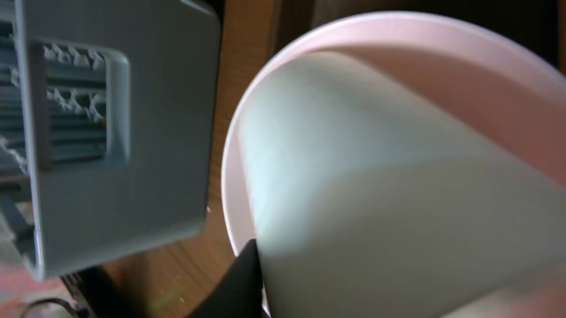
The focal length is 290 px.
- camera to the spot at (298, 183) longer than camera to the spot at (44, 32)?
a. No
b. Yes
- a.
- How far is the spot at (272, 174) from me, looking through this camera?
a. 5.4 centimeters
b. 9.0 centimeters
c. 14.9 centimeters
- b.
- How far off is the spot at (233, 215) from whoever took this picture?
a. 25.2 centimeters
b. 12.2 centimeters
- b.
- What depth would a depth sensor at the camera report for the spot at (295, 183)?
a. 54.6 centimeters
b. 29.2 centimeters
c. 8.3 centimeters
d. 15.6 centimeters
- c.
